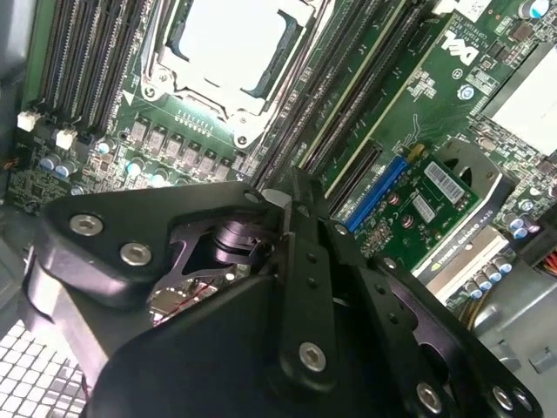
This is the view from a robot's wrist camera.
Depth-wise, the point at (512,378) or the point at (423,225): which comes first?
The point at (512,378)
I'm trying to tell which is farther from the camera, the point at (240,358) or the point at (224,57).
The point at (224,57)
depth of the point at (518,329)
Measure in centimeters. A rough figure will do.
22 cm
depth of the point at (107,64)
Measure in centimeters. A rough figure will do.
18 cm
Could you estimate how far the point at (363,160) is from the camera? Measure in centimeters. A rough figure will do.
20 cm
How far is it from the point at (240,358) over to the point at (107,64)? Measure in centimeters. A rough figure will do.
17 cm
